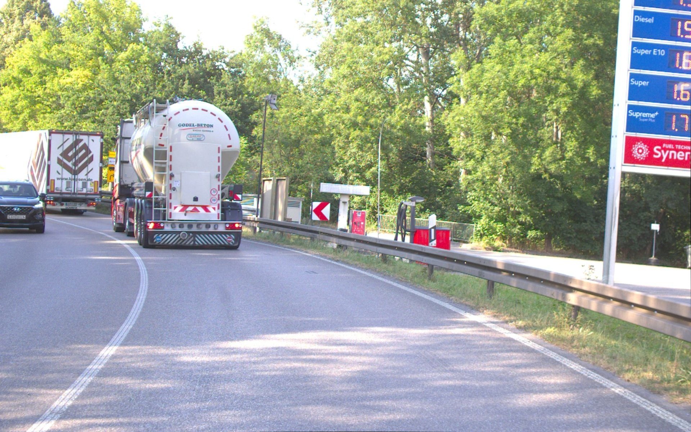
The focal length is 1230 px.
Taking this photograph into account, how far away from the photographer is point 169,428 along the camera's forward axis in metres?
8.09

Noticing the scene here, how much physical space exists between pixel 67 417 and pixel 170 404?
0.84 metres

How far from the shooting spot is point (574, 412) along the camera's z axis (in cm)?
878

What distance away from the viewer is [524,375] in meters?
10.6

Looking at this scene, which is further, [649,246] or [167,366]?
[649,246]

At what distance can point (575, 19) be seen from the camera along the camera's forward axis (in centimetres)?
5934

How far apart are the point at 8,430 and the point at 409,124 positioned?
62.2 meters

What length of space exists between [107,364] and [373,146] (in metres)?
58.3

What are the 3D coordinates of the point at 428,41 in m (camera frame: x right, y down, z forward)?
(4.85, -9.56, 69.99)

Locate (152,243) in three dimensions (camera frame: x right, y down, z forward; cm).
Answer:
(-483, 79, 3124)

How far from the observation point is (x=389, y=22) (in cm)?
7120

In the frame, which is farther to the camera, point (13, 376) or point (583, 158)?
point (583, 158)

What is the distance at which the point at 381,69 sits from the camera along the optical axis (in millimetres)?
73970

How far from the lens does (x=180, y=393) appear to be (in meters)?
9.46

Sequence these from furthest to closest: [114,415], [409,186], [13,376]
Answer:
[409,186], [13,376], [114,415]

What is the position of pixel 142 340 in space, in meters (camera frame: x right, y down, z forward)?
(-2.07, 1.31, 12.72)

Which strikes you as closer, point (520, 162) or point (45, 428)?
point (45, 428)

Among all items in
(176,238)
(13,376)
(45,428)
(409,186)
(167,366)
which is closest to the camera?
(45,428)

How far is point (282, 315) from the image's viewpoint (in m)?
15.4

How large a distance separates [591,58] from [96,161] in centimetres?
2433

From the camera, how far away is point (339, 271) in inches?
944

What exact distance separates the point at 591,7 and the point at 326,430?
53.8m

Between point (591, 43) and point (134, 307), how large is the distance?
49125 millimetres
